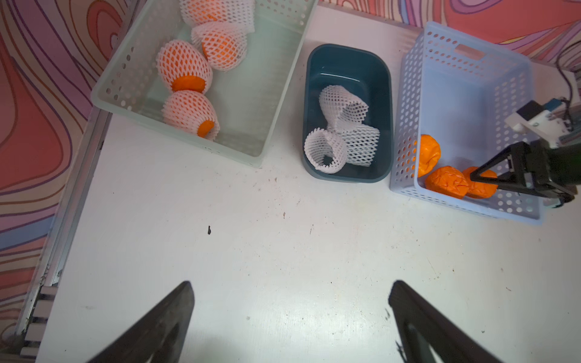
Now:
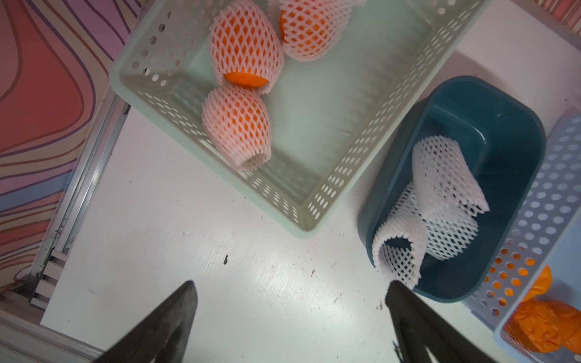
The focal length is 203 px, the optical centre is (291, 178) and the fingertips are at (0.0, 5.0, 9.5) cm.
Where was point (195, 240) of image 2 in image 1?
[178, 223]
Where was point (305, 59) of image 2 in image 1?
[226, 67]
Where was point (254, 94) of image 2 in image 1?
[197, 92]
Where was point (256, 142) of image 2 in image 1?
[204, 112]
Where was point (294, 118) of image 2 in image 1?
[232, 108]
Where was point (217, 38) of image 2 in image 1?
[162, 62]
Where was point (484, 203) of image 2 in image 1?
[362, 103]
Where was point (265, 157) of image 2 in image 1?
[215, 126]
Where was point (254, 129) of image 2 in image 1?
[201, 105]
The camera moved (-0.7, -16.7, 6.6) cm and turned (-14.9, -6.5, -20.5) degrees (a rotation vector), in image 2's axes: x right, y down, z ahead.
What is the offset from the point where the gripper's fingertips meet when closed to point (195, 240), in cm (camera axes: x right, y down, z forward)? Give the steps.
Same point in image 1: (178, 223)
Lens distortion: small
With the camera's turn undone = (178, 223) rotated by (14.9, 6.5, 20.5) degrees = (207, 134)
Shift in y = 134 - 240 = -106 px
Pixels from centre = 134 - 178 = -44 px
Depth = (focal length · move down - pixels from centre · move ahead) / shift = (203 · (-16.7) - (-44) · 6.6) / (-106) = (-3390.1 - (-290.4)) / (-106) = -3099.7 / (-106) = 29.2 cm
Right of the camera ≈ -13.8 cm
Down from the camera ≈ 8.4 cm
From the fingertips = (right, down, depth) - fingertips = (-13.8, 8.4, 29.2) - (0.0, 5.0, 9.5) = (-13.8, 3.4, 19.7) cm
Between the fingers? no
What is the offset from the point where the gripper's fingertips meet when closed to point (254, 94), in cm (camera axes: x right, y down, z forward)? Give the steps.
Same point in image 1: (197, 92)
Lens distortion: small
With the camera's turn undone = (197, 92) rotated by (14.9, 6.5, 20.5) degrees = (260, -3)
Shift in y = -3 - 94 = -97 px
Pixels from centre = -3 - 178 = -181 px
Depth = (focal length · move down - pixels from centre · move ahead) / shift = (203 · (-16.7) - (-181) · 6.6) / (-97) = (-3390.1 - (-1194.6)) / (-97) = -2195.5 / (-97) = 22.6 cm
Right of the camera ≈ -4.1 cm
Down from the camera ≈ -8.8 cm
From the fingertips = (right, down, depth) - fingertips = (-4.1, -8.8, 22.6) - (0.0, 5.0, 9.5) = (-4.1, -13.8, 13.1) cm
Between the fingers? no
